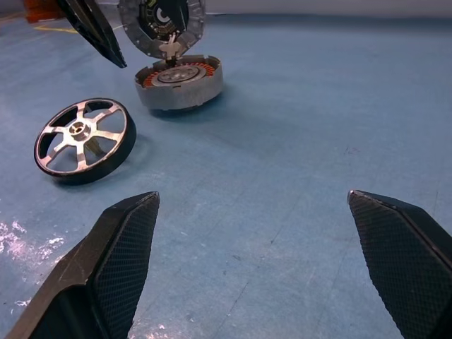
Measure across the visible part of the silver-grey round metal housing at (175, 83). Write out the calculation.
Physical size ≈ 9.1 cm
Edge pixels: (137, 90), (222, 76)
Size in pixels = √((222 - 137)² + (90 - 76)²) = 86 px
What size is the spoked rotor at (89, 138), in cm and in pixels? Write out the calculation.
Physical size ≈ 8.3 cm
Edge pixels: (40, 167), (129, 116)
Size in pixels = √((129 - 40)² + (167 - 116)²) = 103 px
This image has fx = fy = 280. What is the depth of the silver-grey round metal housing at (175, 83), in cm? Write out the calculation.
Distance = focal length × physical size / size in pixels = 280 × 9.1 / 86 = 29.6 cm
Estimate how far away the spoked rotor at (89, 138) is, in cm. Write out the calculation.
Distance = focal length × physical size / size in pixels = 280 × 8.3 / 103 = 22.6 cm
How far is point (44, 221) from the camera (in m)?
0.20
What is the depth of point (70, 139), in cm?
23.7
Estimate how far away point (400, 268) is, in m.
0.07
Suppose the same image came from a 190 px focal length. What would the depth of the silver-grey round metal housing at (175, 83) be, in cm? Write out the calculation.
Distance = focal length × physical size / size in pixels = 190 × 9.1 / 86 = 20.1 cm
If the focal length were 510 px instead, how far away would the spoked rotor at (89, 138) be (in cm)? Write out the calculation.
Distance = focal length × physical size / size in pixels = 510 × 8.3 / 103 = 41.1 cm
